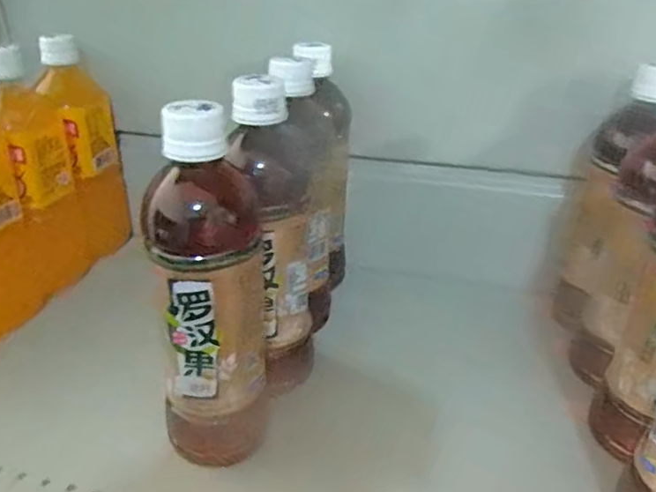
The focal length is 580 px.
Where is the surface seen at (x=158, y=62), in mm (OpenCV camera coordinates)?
(-167, -180, 568)

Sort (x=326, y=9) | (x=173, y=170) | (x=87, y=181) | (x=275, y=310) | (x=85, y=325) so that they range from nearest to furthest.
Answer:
(x=173, y=170), (x=275, y=310), (x=85, y=325), (x=87, y=181), (x=326, y=9)

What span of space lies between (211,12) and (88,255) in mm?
262

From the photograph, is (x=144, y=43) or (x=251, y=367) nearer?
(x=251, y=367)

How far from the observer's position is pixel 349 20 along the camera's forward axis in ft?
2.045

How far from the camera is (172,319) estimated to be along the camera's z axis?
309mm

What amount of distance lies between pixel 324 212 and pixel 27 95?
26.5cm

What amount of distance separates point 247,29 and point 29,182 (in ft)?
0.860

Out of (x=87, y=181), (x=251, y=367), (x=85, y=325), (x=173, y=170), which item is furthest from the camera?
(x=87, y=181)

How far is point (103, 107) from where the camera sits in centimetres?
54.6

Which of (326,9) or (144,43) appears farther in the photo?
(326,9)

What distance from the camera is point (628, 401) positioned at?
35.3 centimetres

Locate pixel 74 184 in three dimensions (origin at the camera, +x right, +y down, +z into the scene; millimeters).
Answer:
(-228, -55, 520)

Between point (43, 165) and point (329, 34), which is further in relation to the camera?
point (329, 34)

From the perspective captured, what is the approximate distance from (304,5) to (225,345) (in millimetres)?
416

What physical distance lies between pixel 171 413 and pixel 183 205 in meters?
0.146

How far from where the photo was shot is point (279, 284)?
37.4cm

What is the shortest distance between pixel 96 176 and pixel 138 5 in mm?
162

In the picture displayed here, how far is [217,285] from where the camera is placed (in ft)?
0.977

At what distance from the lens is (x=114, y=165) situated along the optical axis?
56.3cm

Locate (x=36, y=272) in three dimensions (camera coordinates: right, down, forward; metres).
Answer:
(-0.250, 0.023, 0.497)

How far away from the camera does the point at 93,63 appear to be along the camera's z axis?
1.757 ft

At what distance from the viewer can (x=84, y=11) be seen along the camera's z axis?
1.684 feet
